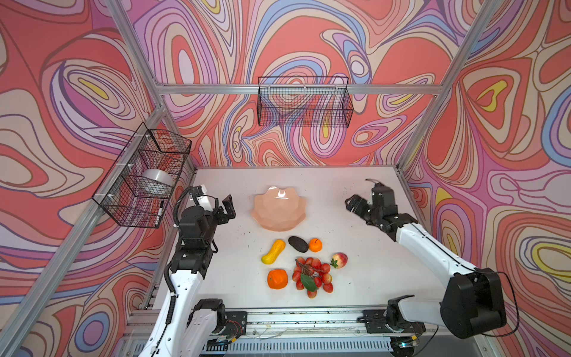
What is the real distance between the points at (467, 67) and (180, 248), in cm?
117.0
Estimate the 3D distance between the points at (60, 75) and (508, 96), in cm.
124.2
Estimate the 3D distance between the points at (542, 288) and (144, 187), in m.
1.184
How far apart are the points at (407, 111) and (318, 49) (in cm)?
51.4
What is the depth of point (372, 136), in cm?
114.6
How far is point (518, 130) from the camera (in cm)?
63.3
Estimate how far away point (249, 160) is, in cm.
124.1
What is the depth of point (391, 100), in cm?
99.6
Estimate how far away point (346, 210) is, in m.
0.810
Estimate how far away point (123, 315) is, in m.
0.735
